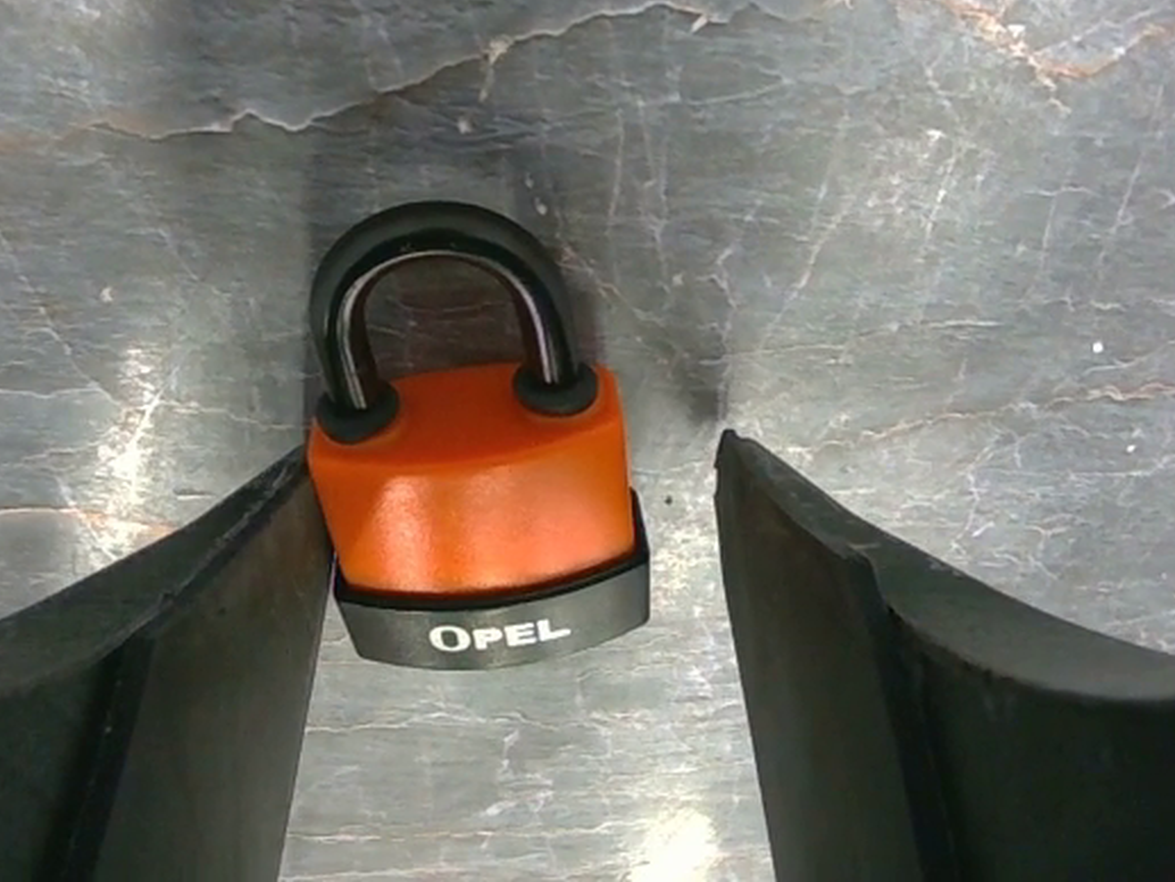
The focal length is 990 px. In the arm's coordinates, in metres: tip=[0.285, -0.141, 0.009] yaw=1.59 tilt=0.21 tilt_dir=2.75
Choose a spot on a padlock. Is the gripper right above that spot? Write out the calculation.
Padlock: pixel (471, 455)
Spot straight below the gripper: (525, 461)
Error right in the image ≈ -0.008 m
Error up in the image ≈ 0.020 m
Image right, in the arm's axes = (cos(yaw), sin(yaw)) = (cos(1.59), sin(1.59)) = (-0.019, 1.000)
Image up, in the arm's axes = (-sin(yaw), cos(yaw)) = (-1.000, -0.019)
Move = error right × image right + error up × image up = -0.008 × (-0.019, 1.000) + 0.020 × (-1.000, -0.019) = (-0.020, -0.008) m
New position = tip + move = (0.285, -0.141) + (-0.020, -0.008) = (0.265, -0.149) m
Length of the move = √((-0.020)² + (-0.008)²) = 0.022 m
Lined up (within 0.02 m)? 0.022 ≥ 0.02, so no
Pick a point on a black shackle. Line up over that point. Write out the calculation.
Black shackle: pixel (432, 228)
Spot straight below the gripper: (525, 461)
Error right in the image ≈ -0.011 m
Error up in the image ≈ 0.045 m
Image right, in the arm's axes = (cos(yaw), sin(yaw)) = (cos(1.59), sin(1.59)) = (-0.019, 1.000)
Image up, in the arm's axes = (-sin(yaw), cos(yaw)) = (-1.000, -0.019)
Move = error right × image right + error up × image up = -0.011 × (-0.019, 1.000) + 0.045 × (-1.000, -0.019) = (-0.045, -0.012) m
New position = tip + move = (0.285, -0.141) + (-0.045, -0.012) = (0.240, -0.153) m
Length of the move = √((-0.045)² + (-0.012)²) = 0.047 m
Lined up to begin with (within 0.02 m)? 0.047 ≥ 0.02, so no
